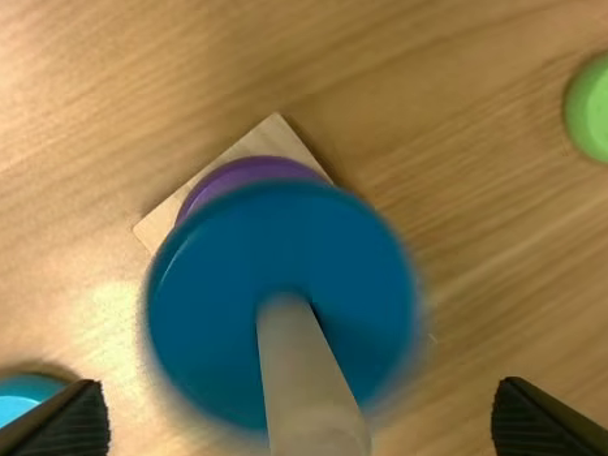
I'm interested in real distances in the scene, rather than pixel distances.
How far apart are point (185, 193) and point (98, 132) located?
0.05 m

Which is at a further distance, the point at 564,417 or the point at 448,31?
the point at 448,31

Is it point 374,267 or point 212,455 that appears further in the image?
point 212,455

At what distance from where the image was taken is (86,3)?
224mm

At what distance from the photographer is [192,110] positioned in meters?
0.24

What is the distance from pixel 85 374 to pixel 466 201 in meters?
0.21

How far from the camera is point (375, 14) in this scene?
0.24 metres

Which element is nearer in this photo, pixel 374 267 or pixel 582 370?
pixel 374 267

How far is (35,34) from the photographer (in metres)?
0.22

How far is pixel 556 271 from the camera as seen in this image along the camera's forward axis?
277mm

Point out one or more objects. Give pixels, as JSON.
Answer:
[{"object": "dark blue ring", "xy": [199, 305]}, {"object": "peg", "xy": [314, 422]}]

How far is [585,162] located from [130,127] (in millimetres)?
231

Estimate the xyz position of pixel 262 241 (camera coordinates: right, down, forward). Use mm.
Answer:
(-10, 3, 127)

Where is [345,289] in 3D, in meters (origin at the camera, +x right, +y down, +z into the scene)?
(0.011, 0.016, 0.132)

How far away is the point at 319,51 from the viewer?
241mm

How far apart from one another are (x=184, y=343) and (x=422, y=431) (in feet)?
0.65

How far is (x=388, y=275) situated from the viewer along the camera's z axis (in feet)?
0.44

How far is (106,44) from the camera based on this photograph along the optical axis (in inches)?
8.95
